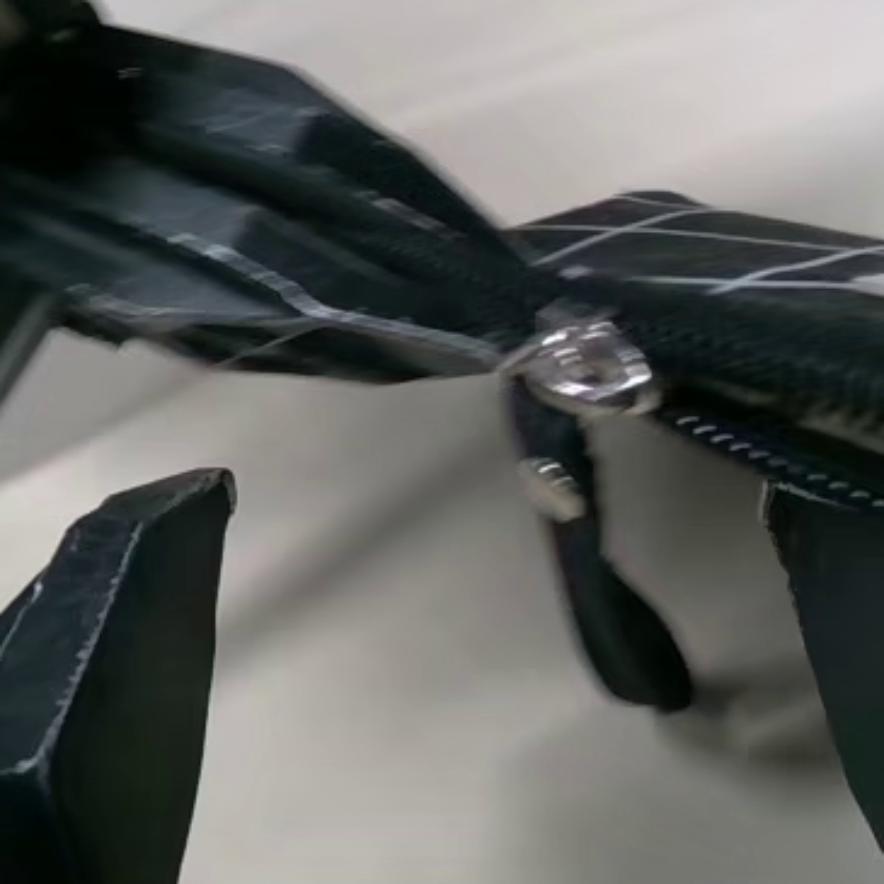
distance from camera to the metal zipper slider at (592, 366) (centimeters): 8.9
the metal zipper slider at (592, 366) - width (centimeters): 1.2
